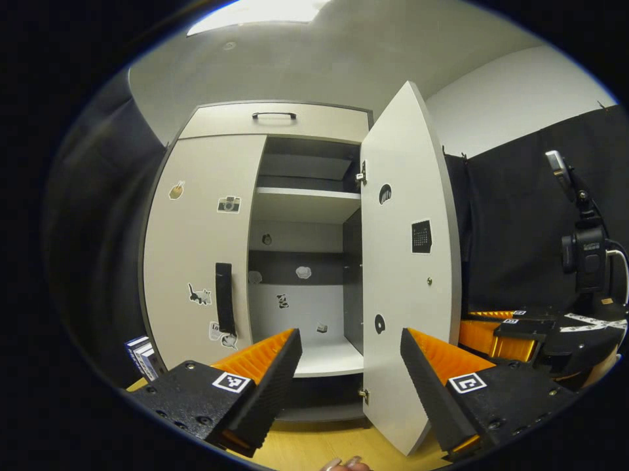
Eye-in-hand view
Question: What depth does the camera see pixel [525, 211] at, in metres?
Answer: ~0.565 metres

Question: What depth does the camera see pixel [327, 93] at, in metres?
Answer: ~1.462 metres

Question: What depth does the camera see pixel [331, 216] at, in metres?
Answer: ~0.624 metres

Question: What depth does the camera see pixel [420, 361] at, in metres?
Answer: ~0.087 metres

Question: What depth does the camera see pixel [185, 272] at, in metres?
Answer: ~0.355 metres

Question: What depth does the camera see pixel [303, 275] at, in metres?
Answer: ~0.688 metres

